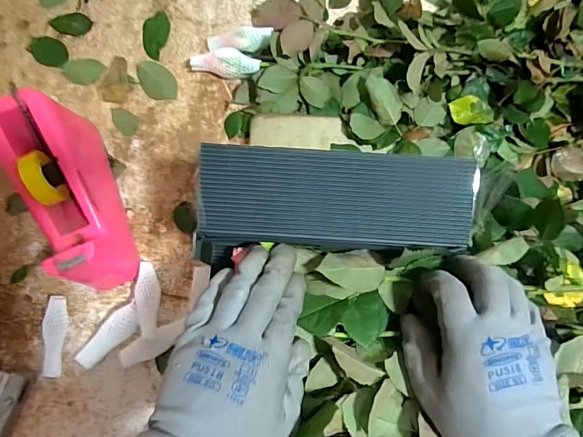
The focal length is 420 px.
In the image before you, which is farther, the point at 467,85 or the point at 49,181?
the point at 467,85

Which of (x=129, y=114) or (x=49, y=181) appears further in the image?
(x=129, y=114)

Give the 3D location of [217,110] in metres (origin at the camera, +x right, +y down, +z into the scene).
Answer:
(-0.092, -0.135, 0.522)

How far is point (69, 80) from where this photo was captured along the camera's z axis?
1.694ft

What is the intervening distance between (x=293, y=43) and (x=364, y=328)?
0.328 metres

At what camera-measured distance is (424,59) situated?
463 millimetres

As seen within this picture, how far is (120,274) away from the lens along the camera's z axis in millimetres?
465

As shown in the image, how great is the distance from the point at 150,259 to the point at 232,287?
8.37 inches

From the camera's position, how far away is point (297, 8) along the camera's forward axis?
49.7cm

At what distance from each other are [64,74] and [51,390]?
0.372 meters

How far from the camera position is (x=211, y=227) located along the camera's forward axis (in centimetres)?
32.5

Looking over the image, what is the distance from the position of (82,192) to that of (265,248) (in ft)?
0.679

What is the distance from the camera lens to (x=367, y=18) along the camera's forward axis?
514 mm

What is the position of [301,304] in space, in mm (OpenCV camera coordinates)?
(8, 68, 331)

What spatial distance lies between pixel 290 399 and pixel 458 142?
13.87 inches

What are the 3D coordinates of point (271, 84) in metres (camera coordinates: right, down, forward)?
(-0.023, -0.156, 0.491)

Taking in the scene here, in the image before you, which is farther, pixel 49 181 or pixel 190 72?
pixel 190 72

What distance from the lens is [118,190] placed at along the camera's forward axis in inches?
19.54

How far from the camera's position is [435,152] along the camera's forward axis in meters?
0.494

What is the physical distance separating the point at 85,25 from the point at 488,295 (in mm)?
550

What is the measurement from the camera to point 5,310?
1.548 ft
